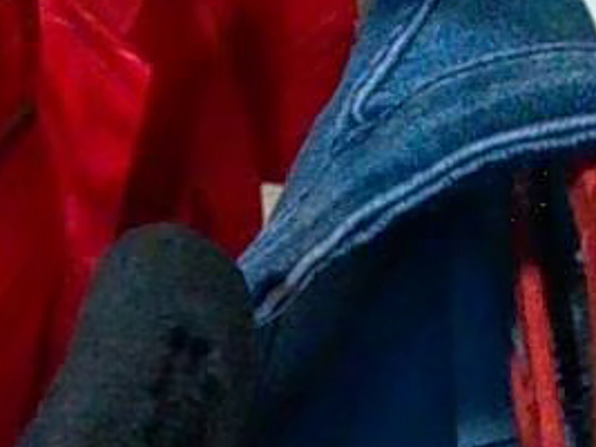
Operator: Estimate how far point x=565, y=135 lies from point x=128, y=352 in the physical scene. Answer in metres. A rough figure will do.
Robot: about 0.05 m
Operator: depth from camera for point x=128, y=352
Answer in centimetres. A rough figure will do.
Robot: about 7 cm
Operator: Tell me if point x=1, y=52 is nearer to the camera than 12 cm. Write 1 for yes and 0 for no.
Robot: 0
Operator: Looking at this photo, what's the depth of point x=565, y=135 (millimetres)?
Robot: about 91 mm
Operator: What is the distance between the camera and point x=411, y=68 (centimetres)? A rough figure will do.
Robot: about 15 cm
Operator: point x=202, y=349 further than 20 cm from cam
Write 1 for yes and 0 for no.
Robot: 0
